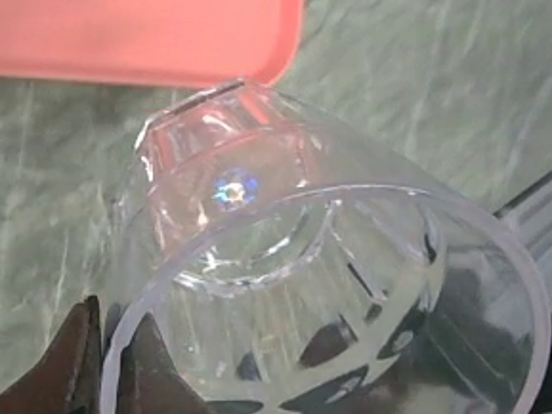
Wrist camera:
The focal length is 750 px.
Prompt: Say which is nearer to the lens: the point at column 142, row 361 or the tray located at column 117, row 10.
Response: point at column 142, row 361

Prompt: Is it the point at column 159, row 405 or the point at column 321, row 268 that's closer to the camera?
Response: point at column 159, row 405

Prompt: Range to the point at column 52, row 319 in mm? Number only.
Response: 307

